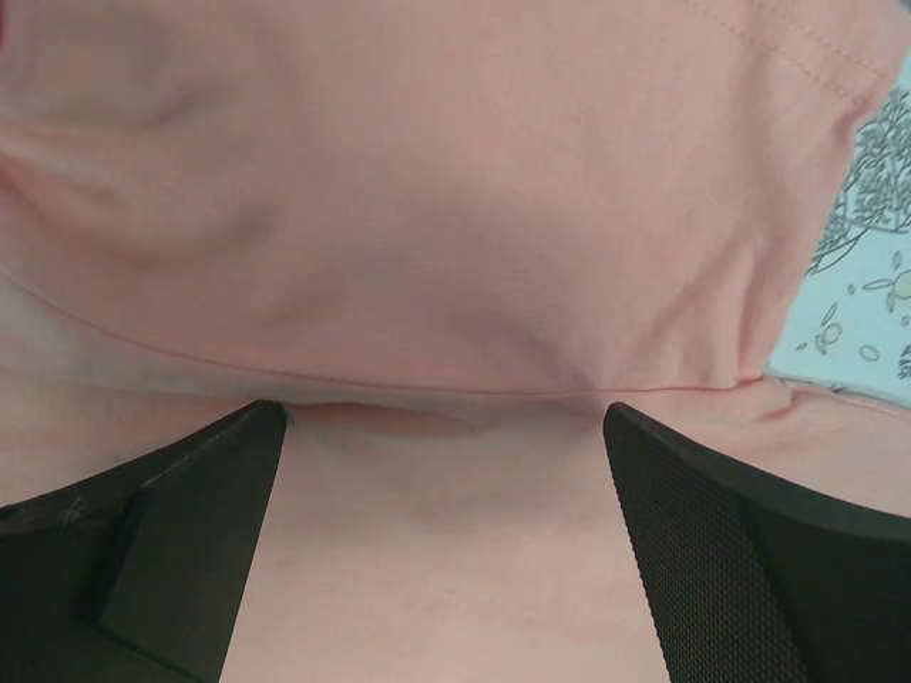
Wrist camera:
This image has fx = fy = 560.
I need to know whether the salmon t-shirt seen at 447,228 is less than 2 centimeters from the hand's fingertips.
nope

